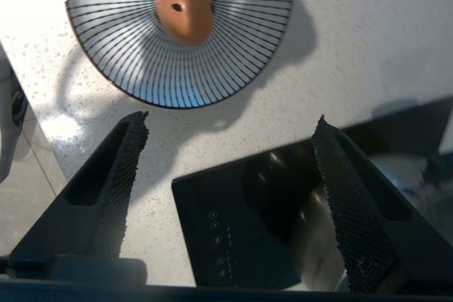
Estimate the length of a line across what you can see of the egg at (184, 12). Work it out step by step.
Actual size ≈ 4.2 cm
Opposite edges: (157, 12), (212, 12)
Size in pixels = 212 − 157 = 55 px
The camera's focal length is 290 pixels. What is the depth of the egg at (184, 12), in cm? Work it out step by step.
Depth = focal length × actual size / size in pixels = 290 × 4.2 / 55 = 22.1 cm
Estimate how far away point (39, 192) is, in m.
1.093
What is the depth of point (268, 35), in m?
0.267
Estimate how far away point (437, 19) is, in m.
0.349
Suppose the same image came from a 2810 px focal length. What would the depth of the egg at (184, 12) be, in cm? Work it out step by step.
Depth = focal length × actual size / size in pixels = 2810 × 4.2 / 55 = 214.6 cm
